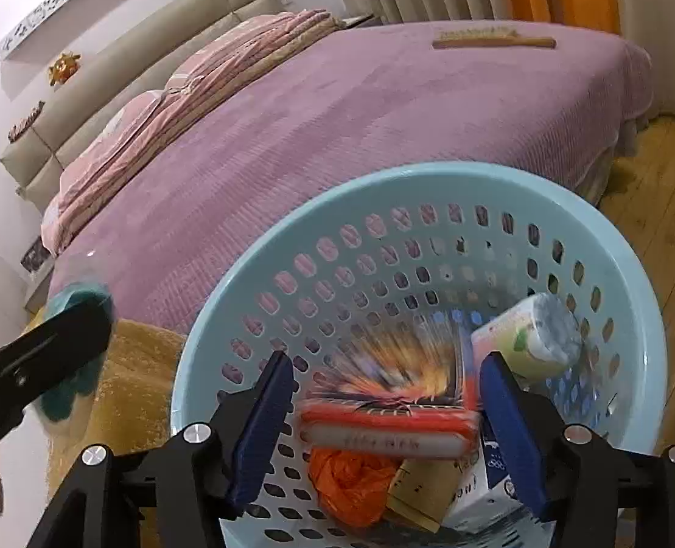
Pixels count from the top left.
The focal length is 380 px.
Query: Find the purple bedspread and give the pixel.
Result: x=391, y=118
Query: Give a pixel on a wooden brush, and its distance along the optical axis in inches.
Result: x=494, y=38, 29 inches
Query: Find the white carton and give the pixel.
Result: x=491, y=477
